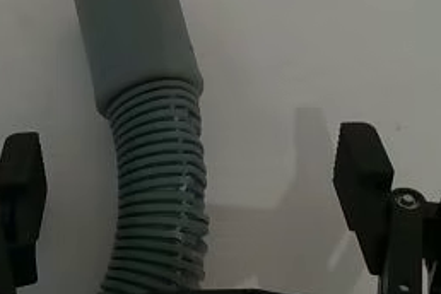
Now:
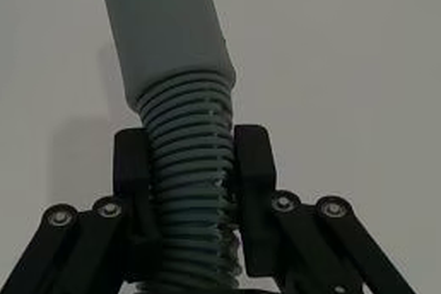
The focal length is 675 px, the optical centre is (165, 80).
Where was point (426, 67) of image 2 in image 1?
out of view
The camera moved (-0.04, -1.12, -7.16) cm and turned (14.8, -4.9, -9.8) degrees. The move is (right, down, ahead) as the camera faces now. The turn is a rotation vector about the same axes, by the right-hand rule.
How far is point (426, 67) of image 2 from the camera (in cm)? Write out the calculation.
In image 1: out of view, so can't triangulate
Depth ≈ 29.5 cm
